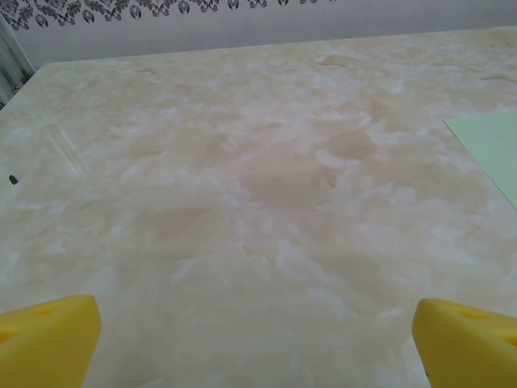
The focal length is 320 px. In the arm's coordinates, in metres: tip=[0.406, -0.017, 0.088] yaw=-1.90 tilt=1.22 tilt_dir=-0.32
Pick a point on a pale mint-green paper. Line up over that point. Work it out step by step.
Pale mint-green paper: at (489, 137)
Going straight down, the gripper lands at: (258, 380)
Gap right in the picture ≈ 0.182 m
Gap up in the picture ≈ 0.168 m
Picture right, in the arm's axes = (cos(yaw), sin(yaw)) = (cos(-1.90), sin(-1.90)) = (-0.323, -0.946)
Picture up, in the arm's axes = (-sin(yaw), cos(yaw)) = (0.946, -0.323)
Move = gap right × picture right + gap up × picture up = 0.182 × (-0.323, -0.946) + 0.168 × (0.946, -0.323) = (0.100, -0.226) m
New position = tip + move = (0.406, -0.017) + (0.100, -0.226) = (0.506, -0.243) m
Length of the move = √(0.100² + (-0.226)²) = 0.247 m
Lined up before the move (within 0.02 m)? 0.247 ≥ 0.02, so no
